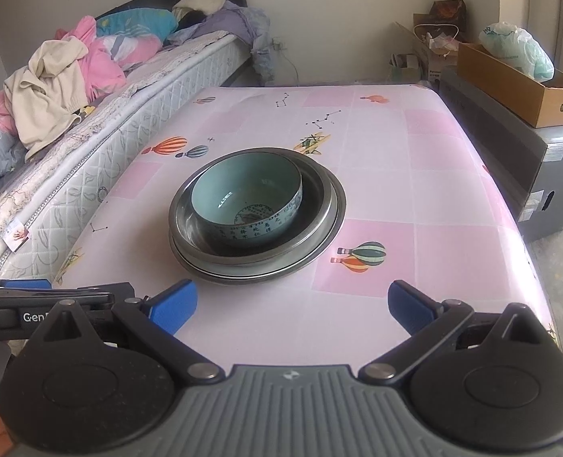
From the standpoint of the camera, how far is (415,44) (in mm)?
1395

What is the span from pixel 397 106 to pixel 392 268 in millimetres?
378

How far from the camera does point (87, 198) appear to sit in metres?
0.688

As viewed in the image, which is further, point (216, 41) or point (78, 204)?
point (216, 41)

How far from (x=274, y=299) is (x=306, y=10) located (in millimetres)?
1866

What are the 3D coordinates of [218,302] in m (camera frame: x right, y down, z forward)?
(-0.064, 0.074, 0.293)

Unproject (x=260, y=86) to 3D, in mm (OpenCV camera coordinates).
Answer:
(-145, -946, 1843)

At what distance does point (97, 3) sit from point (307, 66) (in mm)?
1811

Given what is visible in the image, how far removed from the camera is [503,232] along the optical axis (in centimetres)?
27.9

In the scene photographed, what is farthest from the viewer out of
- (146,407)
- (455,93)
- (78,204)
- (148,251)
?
(455,93)

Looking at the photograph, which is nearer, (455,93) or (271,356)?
(271,356)

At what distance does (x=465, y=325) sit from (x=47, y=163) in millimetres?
788

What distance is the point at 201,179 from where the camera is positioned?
31.9 cm

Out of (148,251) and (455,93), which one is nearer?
(148,251)

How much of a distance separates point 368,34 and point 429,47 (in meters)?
0.496

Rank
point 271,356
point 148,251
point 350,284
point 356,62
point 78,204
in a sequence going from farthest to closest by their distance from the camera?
point 356,62
point 78,204
point 148,251
point 350,284
point 271,356

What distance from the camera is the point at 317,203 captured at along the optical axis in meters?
0.294

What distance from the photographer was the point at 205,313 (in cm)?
28.5

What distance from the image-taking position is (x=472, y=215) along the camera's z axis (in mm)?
306

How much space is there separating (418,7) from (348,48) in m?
0.551

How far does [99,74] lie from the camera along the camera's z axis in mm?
862

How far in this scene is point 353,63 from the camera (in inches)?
66.58

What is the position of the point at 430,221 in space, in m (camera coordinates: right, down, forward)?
(0.170, -0.007, 0.315)
